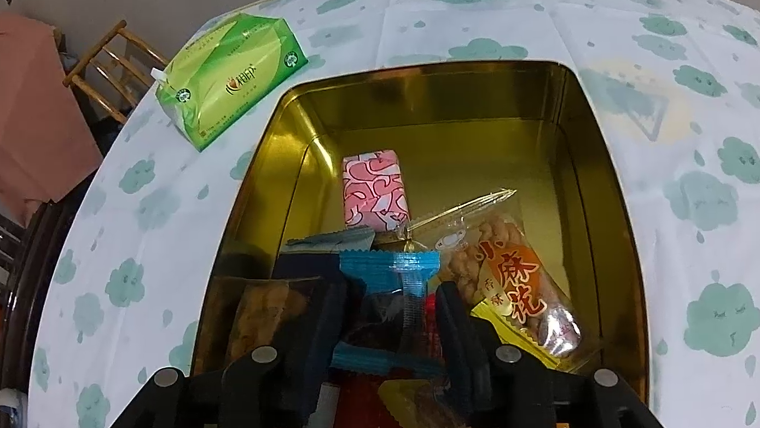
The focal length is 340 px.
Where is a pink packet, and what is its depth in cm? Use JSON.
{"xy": [375, 201], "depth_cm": 16.9}
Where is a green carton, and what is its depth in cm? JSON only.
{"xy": [217, 78], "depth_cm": 25.3}
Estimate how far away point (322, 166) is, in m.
0.22
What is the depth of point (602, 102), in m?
0.20
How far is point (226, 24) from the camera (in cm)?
26.1
